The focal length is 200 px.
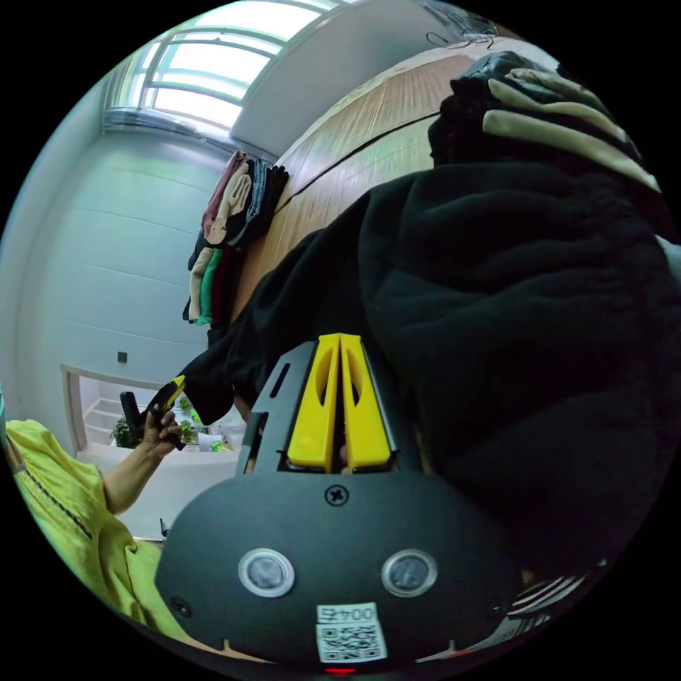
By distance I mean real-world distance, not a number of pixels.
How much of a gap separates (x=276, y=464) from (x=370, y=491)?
1.24 inches

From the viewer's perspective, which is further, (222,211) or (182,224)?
(182,224)

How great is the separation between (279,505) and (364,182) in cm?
40.7

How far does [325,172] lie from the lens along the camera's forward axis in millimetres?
393

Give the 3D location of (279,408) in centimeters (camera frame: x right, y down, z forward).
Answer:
(-2.5, 2.5, 7.5)

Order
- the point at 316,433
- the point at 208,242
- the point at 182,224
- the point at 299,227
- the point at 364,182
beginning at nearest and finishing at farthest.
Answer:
the point at 316,433
the point at 364,182
the point at 299,227
the point at 208,242
the point at 182,224

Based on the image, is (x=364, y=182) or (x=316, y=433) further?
(x=364, y=182)

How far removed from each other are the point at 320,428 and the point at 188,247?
2054 millimetres

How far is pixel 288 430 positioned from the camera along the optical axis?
67mm

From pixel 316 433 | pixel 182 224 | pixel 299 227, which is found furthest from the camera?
pixel 182 224

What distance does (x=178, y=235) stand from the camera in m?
1.235

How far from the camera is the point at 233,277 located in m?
0.803

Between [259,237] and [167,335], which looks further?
[167,335]

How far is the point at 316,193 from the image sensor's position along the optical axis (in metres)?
0.403

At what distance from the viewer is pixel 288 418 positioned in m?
0.071

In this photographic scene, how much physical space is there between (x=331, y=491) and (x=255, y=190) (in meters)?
0.838

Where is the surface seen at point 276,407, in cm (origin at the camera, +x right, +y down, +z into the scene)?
(-2.7, 2.5, 7.5)

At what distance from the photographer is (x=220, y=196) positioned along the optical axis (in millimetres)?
493

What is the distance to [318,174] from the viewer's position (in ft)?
1.370

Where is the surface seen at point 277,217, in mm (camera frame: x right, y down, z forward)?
(-223, -433, 574)

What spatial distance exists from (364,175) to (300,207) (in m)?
0.232

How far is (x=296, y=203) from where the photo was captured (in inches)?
18.80

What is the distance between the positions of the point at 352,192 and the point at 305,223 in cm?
15.2
